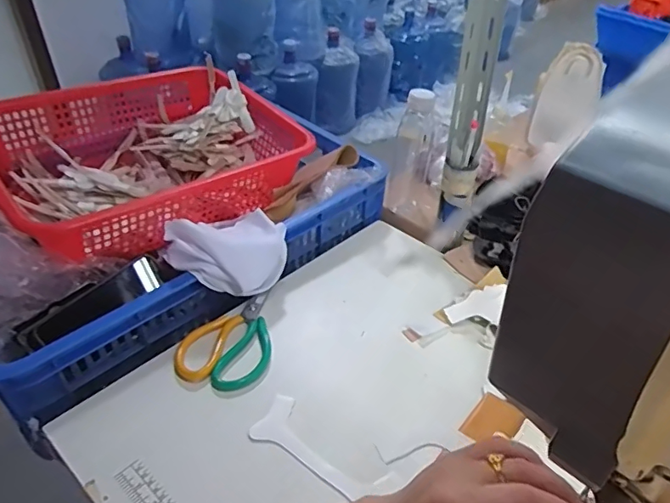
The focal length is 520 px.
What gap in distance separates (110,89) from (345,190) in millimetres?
406

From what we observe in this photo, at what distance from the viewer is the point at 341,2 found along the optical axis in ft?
7.541

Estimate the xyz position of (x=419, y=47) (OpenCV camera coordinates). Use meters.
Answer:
(0.440, -1.056, 2.680)

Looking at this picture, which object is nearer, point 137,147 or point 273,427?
point 273,427

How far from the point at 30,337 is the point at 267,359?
26.9cm

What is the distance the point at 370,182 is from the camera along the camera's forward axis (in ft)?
2.578

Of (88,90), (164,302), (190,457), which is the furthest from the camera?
(88,90)

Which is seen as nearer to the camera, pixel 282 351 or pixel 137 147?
pixel 282 351

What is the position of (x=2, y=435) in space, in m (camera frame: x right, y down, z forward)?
(-0.861, 0.478, 1.402)

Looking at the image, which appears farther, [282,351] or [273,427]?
[282,351]

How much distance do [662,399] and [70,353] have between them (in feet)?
1.836

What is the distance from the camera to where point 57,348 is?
55.1cm

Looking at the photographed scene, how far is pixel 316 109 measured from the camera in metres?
2.397

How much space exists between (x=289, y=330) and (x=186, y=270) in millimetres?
142

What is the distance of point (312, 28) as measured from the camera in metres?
2.211

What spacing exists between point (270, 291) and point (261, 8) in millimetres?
1655

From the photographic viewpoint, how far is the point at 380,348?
0.634 m

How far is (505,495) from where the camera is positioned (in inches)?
10.56

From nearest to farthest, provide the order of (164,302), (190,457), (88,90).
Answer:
(190,457)
(164,302)
(88,90)

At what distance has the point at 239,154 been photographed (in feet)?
2.888

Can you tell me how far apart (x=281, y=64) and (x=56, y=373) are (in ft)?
6.169

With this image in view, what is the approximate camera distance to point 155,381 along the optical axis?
577mm

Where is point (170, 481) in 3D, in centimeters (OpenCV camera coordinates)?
(-15.4, 21.5, 49.8)
